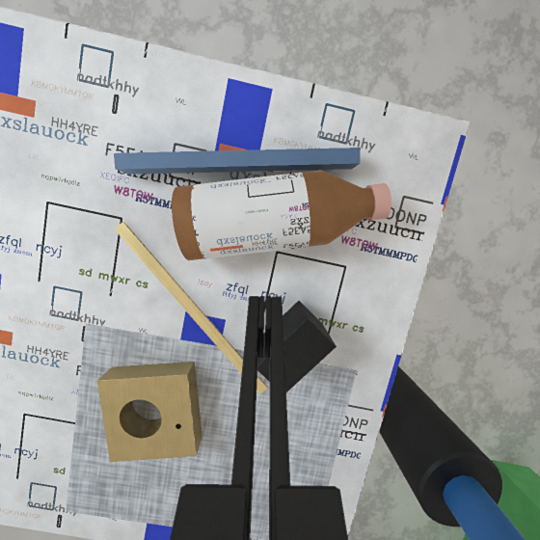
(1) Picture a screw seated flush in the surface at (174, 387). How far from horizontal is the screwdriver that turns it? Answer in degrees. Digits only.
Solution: 90
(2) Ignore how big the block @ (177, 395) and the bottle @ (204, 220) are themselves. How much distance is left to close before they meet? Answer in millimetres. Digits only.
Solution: 109
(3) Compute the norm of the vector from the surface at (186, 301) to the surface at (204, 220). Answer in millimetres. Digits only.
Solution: 103
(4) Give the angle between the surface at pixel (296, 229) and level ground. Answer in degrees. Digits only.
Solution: 30
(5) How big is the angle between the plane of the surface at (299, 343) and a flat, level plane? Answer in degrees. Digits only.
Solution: 0
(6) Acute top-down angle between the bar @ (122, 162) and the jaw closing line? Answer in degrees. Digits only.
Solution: 3
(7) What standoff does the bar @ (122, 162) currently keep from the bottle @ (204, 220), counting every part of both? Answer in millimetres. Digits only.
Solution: 8
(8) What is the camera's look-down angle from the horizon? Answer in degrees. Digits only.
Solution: 82
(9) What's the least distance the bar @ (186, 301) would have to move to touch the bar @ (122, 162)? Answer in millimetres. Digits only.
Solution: 45
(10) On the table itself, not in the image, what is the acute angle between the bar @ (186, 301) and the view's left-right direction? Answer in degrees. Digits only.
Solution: 51
